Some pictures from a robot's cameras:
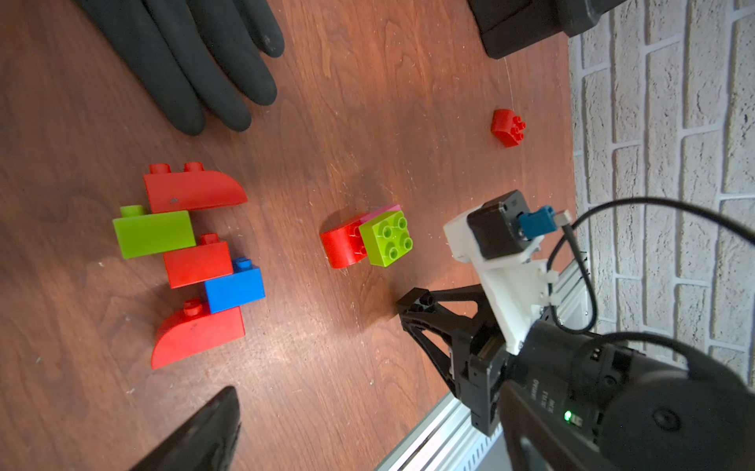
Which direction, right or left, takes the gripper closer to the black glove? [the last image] left
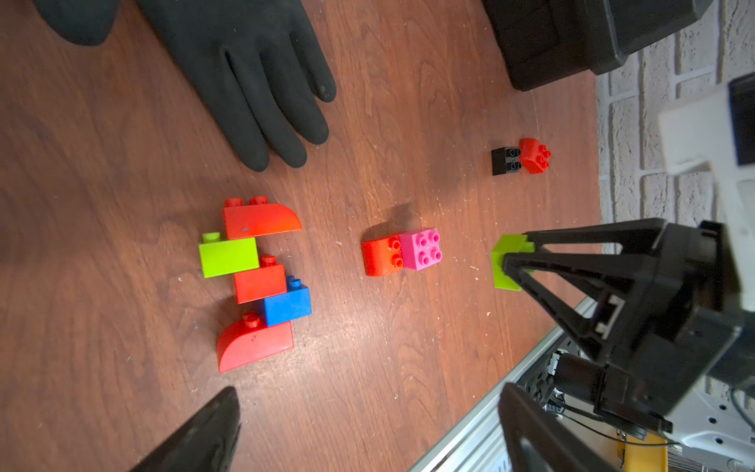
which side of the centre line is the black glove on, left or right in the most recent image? left
